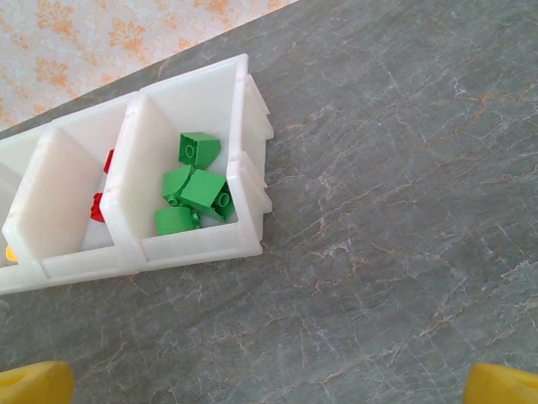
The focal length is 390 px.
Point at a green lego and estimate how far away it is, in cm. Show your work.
Pixel: (199, 149)
Edges: (179, 150), (219, 150)
Size in the image = 219 - 179 = 40 px
Real size: about 4.3 cm
Depth = focal length * real size / size in the image = 390 * 4.3 / 40 = 41.9 cm
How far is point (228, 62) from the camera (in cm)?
35.5
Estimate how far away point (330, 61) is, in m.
0.424
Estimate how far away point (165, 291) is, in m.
0.363
